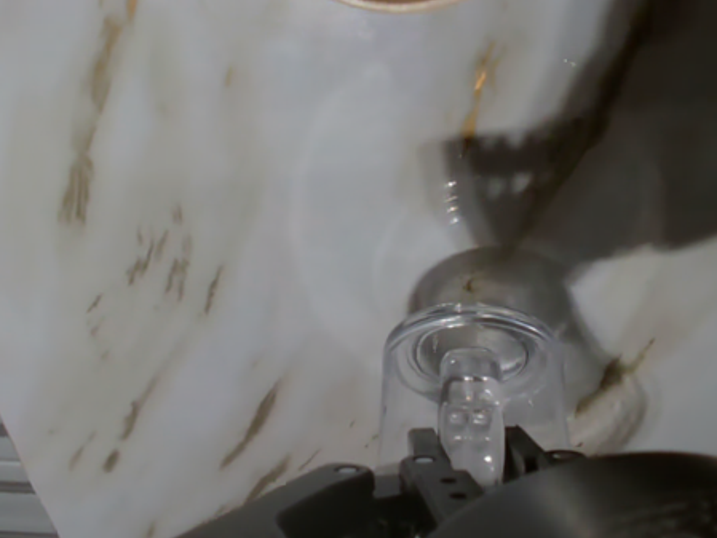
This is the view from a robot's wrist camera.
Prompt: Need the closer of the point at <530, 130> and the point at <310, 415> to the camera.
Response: point at <530, 130>

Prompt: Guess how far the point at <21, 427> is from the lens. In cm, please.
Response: 41.5

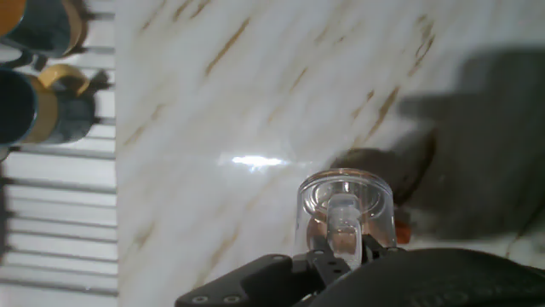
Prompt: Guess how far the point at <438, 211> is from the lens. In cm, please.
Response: 45.6

